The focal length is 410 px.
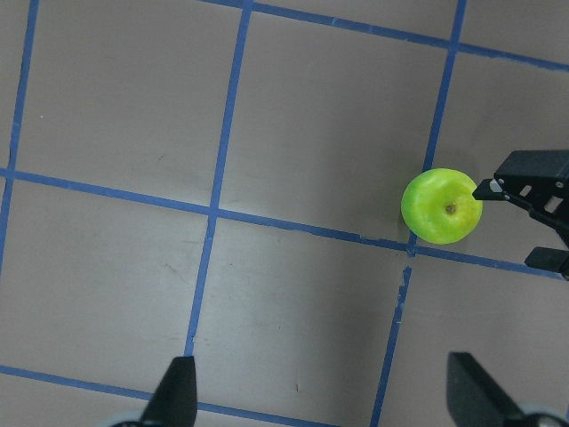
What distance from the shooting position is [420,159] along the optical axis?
0.482 meters

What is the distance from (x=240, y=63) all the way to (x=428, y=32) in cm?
21.8

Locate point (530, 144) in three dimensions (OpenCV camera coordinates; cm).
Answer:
(28.5, -8.3, 48.2)

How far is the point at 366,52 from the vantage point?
47.1cm

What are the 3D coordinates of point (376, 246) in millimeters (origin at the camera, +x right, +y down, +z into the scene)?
(107, 38, 491)

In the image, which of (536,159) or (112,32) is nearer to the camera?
(536,159)

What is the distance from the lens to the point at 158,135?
1.568 ft

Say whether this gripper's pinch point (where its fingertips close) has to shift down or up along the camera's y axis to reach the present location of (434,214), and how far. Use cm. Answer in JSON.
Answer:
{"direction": "up", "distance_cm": 5.8}

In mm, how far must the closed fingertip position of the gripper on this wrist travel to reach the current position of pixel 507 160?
248

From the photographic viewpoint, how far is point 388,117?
0.478m

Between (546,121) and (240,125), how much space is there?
356 millimetres

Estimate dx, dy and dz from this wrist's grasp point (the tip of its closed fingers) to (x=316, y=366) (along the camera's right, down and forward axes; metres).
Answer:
(0.024, 0.128, 0.343)

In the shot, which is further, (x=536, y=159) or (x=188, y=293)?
(x=188, y=293)

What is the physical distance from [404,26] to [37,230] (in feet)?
1.601

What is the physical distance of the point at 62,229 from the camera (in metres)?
0.486

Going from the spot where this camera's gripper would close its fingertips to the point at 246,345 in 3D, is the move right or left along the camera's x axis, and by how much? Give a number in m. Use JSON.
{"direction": "left", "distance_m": 0.061}

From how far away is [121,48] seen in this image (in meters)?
0.469

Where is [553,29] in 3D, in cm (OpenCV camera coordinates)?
(30.6, -21.3, 47.1)

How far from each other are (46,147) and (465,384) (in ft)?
1.645

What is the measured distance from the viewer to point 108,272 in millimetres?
491

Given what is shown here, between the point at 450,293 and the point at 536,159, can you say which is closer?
the point at 536,159

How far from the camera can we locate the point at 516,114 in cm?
47.9

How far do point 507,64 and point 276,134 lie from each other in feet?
0.913

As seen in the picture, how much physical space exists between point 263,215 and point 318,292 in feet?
0.372

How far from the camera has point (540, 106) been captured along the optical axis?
0.478m
